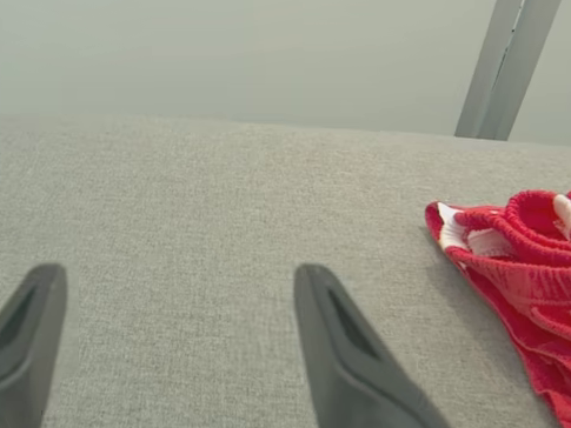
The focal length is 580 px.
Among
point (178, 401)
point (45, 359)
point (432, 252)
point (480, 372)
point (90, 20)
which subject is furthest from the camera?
point (90, 20)

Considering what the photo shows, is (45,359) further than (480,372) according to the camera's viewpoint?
No

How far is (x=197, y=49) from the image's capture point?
767mm

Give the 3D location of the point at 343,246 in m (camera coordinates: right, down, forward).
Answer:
(0.031, 0.018, 0.341)

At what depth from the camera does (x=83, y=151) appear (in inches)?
16.70

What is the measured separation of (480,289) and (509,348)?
34 millimetres

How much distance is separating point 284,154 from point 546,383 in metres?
0.24

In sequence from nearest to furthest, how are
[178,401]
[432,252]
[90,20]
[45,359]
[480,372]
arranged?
[45,359], [178,401], [480,372], [432,252], [90,20]

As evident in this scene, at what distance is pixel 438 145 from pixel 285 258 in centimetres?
23.1

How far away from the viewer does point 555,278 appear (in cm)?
26.1

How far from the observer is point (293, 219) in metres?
0.36

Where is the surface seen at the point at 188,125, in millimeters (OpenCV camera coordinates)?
(-82, -77, 490)

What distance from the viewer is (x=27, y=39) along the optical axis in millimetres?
733

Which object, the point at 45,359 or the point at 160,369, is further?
the point at 160,369

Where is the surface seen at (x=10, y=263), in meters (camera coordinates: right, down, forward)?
(-0.149, 0.027, 0.291)

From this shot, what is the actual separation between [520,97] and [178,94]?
0.45 metres

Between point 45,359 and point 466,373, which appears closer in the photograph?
point 45,359

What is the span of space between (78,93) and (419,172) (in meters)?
0.53

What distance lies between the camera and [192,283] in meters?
0.30

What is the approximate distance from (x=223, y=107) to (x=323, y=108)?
0.446 ft

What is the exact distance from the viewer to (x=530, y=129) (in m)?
0.87

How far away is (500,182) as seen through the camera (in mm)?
444

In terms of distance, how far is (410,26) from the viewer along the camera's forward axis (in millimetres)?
780
